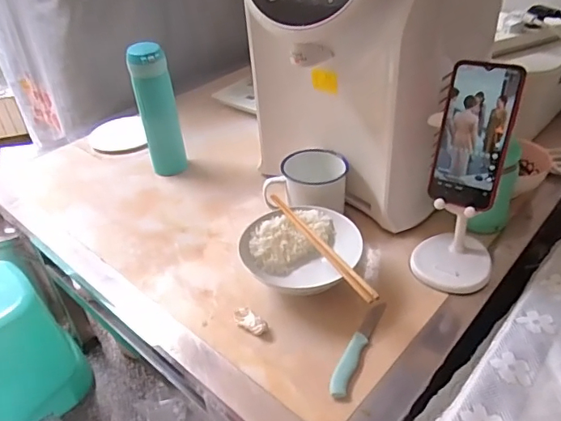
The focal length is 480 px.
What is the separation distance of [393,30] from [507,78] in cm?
13.1

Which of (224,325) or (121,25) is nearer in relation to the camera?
(224,325)

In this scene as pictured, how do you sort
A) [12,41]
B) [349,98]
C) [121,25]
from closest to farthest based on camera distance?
[349,98] → [121,25] → [12,41]

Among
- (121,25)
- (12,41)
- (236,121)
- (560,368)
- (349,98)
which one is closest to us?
(560,368)

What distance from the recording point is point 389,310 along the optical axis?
58.4 centimetres

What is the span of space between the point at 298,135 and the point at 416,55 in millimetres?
234

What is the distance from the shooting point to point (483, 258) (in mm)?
627

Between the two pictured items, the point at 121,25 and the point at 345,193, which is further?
the point at 121,25

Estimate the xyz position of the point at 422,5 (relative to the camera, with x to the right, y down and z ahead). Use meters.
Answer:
(0.154, -0.224, 0.522)

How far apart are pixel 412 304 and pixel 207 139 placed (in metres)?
0.547

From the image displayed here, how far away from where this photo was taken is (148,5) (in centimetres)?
113.6

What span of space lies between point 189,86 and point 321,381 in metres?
0.954

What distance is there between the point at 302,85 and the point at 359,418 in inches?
17.52

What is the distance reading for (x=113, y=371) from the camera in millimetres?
1168

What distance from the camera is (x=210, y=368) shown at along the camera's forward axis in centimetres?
53.0

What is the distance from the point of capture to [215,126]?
0.993 meters

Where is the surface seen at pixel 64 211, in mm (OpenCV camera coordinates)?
(-368, 2, 816)

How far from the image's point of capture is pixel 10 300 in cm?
98.5

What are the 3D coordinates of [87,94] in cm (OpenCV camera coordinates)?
(-45.7, -27.4, 113.0)

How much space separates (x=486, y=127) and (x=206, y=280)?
39.3 cm

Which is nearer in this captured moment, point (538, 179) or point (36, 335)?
point (538, 179)

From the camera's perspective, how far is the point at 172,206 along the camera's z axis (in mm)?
791

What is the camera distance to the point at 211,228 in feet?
2.413
